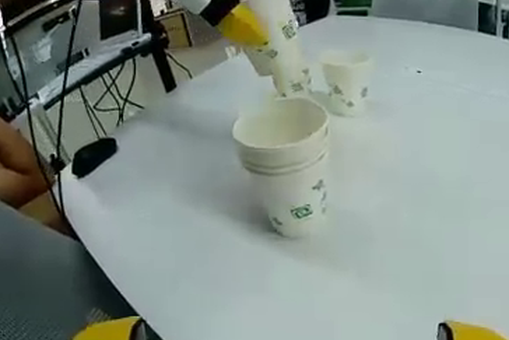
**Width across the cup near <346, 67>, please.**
Approximately 5.7 cm.

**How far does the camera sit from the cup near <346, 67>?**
Approximately 36.2 cm.

